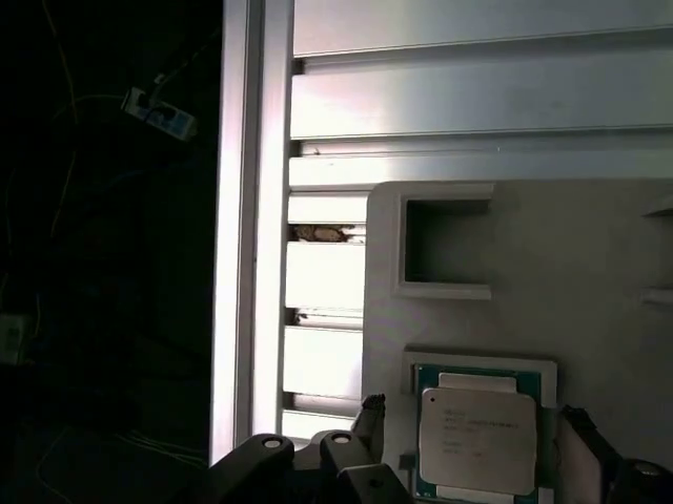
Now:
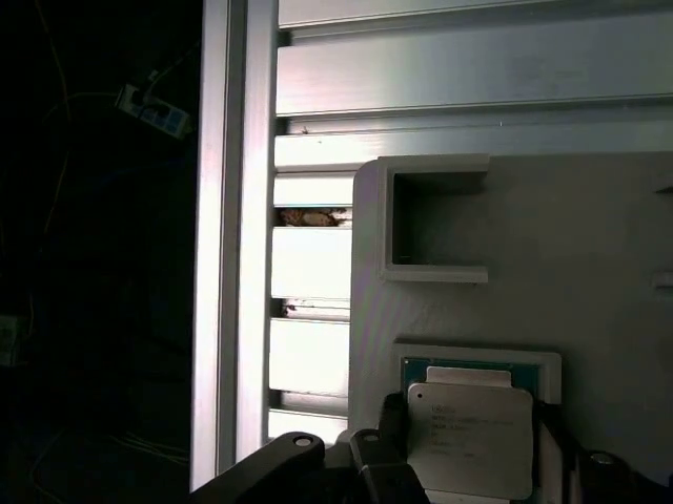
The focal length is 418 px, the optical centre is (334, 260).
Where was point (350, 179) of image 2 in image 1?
[361, 198]
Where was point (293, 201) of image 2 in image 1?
[307, 218]
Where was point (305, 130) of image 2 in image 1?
[317, 152]
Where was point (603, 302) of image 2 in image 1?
[591, 316]
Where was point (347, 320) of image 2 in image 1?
[358, 329]
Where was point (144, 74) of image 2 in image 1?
[150, 77]
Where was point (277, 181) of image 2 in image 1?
[291, 199]
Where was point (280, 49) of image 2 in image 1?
[294, 77]
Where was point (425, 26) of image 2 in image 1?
[430, 58]
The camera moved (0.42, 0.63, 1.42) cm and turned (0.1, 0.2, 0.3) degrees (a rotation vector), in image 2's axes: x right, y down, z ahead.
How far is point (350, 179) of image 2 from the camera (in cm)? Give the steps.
Same point in image 1: (361, 198)
Lens distortion: small
Without the rotation = (361, 198) rotated by (-0.1, -0.2, -0.3) degrees = (359, 199)
Parallax in y = 199 - 179 = 20 px
Pixels from centre = 199 - 260 = -61 px
Depth = (focal length · move down - pixels from centre · move ahead) / parallax = (418 · 0.63 - (-61) · 1.42) / 20 = (263.34 - (-86.62)) / 20 = 349.96 / 20 = 17.5 cm
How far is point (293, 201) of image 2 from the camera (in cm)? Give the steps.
Same point in image 1: (307, 218)
Lens distortion: small
Without the rotation = (307, 218) rotated by (-0.1, -0.2, -0.3) degrees = (305, 219)
Parallax in y = 219 - 201 = 18 px
Pixels from centre = 219 - 260 = -41 px
Depth = (focal length · move down - pixels from centre · move ahead) / parallax = (418 · 0.63 - (-41) · 1.42) / 18 = (263.34 - (-58.22)) / 18 = 321.56 / 18 = 17.9 cm
